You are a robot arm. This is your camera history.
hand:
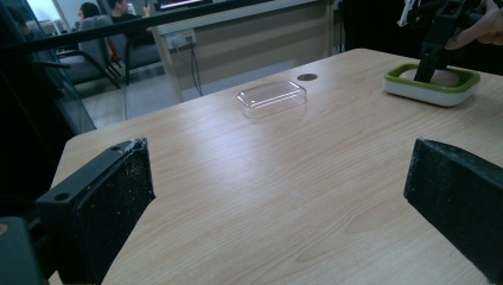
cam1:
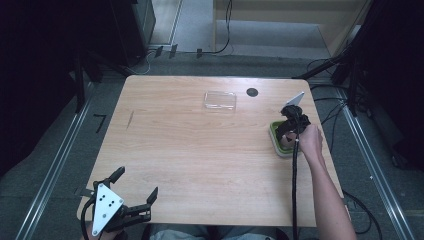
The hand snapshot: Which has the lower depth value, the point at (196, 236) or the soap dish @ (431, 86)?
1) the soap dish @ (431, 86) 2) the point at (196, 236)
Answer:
2)
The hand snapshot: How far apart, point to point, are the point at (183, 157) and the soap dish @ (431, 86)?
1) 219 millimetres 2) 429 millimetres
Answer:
2)
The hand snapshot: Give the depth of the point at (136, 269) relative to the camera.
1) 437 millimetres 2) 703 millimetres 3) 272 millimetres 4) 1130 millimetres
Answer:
3)
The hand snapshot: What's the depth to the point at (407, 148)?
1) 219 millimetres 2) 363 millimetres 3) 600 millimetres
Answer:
2)
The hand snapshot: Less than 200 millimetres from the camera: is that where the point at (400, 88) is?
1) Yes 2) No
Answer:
2)
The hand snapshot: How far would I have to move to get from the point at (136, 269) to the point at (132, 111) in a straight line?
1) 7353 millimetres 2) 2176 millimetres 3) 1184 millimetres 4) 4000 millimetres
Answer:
2)
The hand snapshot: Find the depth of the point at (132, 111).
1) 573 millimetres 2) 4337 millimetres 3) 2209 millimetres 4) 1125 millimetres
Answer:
3)
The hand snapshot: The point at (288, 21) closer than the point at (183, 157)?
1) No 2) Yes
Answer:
1)
